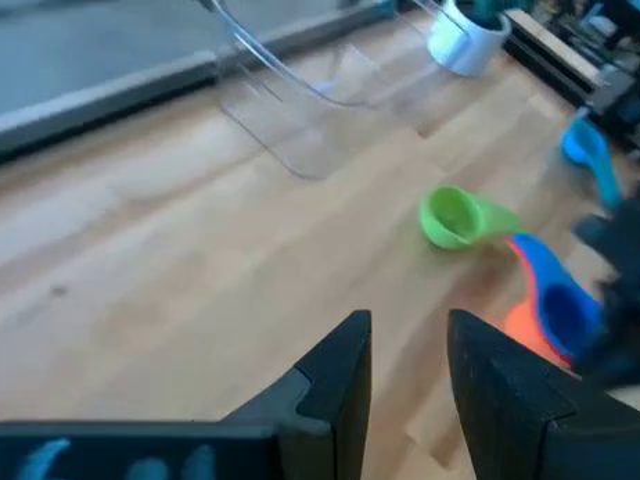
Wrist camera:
| the green cup horizontal side vs hand | right |
| lens-to-green cup distance | 0.471 meters |
